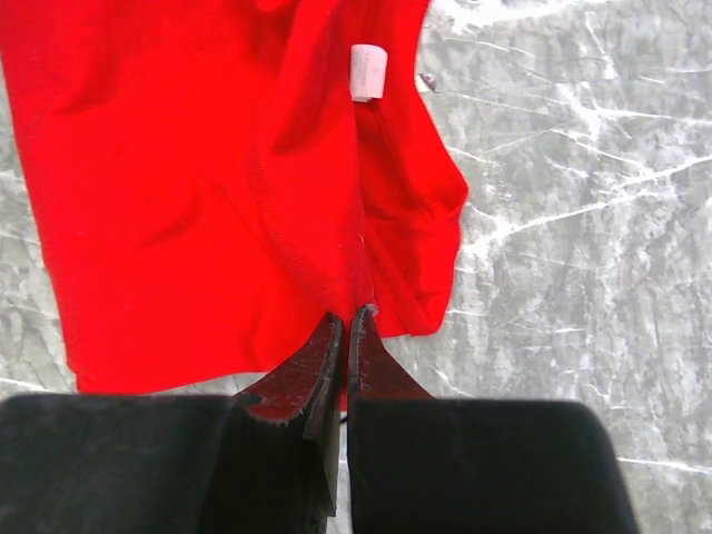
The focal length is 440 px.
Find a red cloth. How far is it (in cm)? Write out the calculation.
Pixel: (220, 200)
Opposite edges: (33, 204), (434, 129)
Size in pixels = √((434 − 33)² + (204 − 129)²) = 408 px
True size ≈ 19.7 cm
Depth = focal length × true size / size in pixels = 440 × 19.7 / 408 = 21.2 cm
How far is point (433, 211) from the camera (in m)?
0.224
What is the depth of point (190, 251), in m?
0.221
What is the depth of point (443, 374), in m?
0.247
